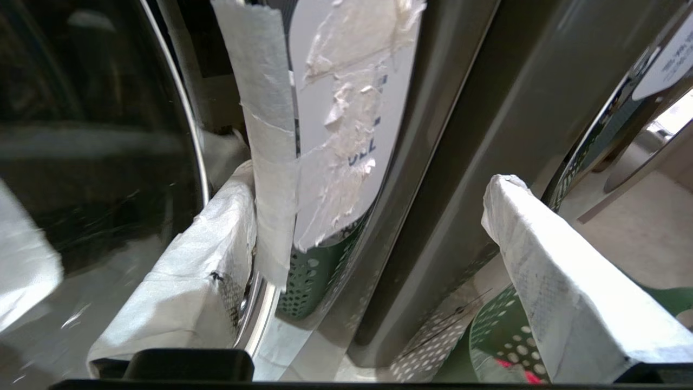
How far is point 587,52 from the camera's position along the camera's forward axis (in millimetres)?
214

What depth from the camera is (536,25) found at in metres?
0.186
